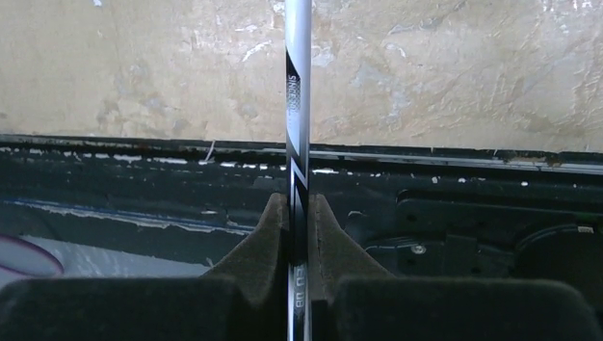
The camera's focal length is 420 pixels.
Looking through the camera, the black base rail @ (466, 182) is about 0.238 m away.
Straight-line distance, the surface at (443, 208) to the black base rail @ (466, 182): 0.023 m.
The surface at (162, 90) lies at roughly 0.270 m from the camera.
The 3D distance between the surface at (273, 9) and the surface at (162, 90) comes to 0.099 m.
